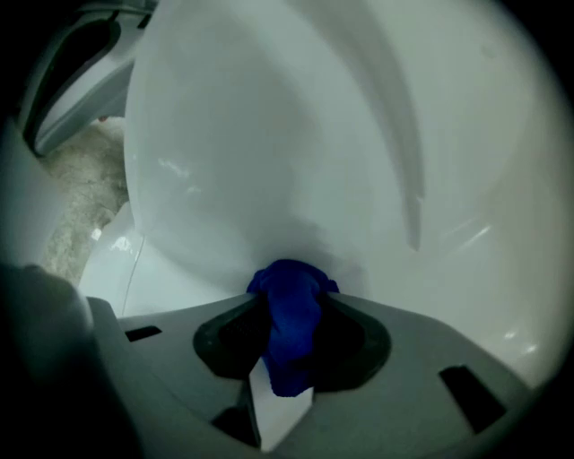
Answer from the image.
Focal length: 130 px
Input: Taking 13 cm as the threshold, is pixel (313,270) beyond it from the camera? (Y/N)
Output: N
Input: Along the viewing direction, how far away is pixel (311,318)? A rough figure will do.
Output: 8 cm
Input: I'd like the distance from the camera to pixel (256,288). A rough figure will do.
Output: 11 cm
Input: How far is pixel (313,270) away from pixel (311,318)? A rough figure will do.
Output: 3 cm
